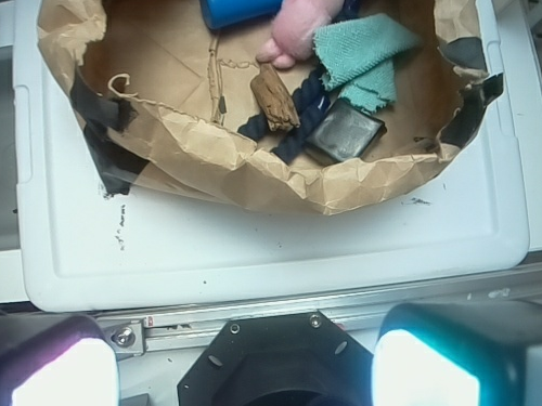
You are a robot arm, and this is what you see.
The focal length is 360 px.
How far does the white tray at (261,249) lie from the point of view of this shot in cm? roughly 27.4 cm
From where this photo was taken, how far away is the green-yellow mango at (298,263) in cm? I'd need a view that shows the green-yellow mango, and this one doesn't.
